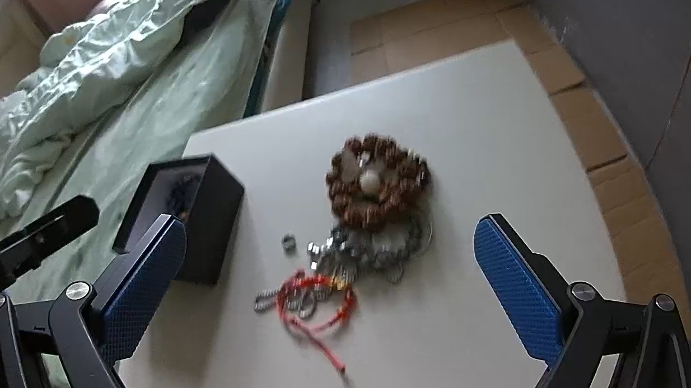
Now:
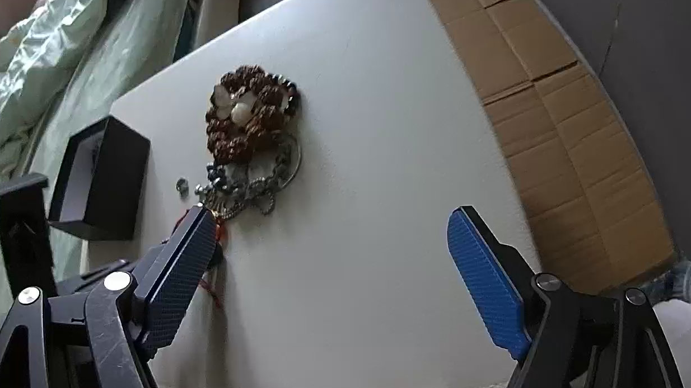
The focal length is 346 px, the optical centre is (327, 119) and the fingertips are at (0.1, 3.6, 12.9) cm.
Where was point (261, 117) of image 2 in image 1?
[402, 192]
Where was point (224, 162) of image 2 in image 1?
[349, 228]
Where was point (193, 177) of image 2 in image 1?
[302, 235]
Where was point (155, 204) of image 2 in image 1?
[250, 255]
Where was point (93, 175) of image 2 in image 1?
[183, 212]
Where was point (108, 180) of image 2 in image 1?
[202, 221]
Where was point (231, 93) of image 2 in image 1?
[358, 159]
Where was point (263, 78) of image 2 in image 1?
[398, 151]
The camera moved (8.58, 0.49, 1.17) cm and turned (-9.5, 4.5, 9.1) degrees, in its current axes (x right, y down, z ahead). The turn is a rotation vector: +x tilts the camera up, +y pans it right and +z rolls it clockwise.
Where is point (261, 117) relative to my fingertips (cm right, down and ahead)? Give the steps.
Match in image 1: (402, 192)
Lens distortion: small
Without the rotation = (402, 192) rotated by (9.5, -4.5, -9.1) degrees = (379, 123)
Disparity in x = 379 - 261 = 118 px
Pixels from centre = 379 - 327 = 52 px
Depth = (focal length * move right - pixels from centre * move ahead) / disparity = (346 * 8.58 - 52 * 1.17) / 118 = (2968.68 - 60.84) / 118 = 2907.84 / 118 = 24.6 cm
Right of the camera = (x - centre x) * depth / focal length = (261 - 327) * 24.6 / 346 = -4.7 cm
Down from the camera = (y - centre y) * depth / focal length = (117 - 119) * 24.6 / 346 = -0.1 cm
Offset = (right, down, depth) - fingertips = (-4.7, -0.1, 24.6) - (0.1, 3.6, 12.9) = (-4.8, -3.7, 11.7) cm
Between the fingers? no
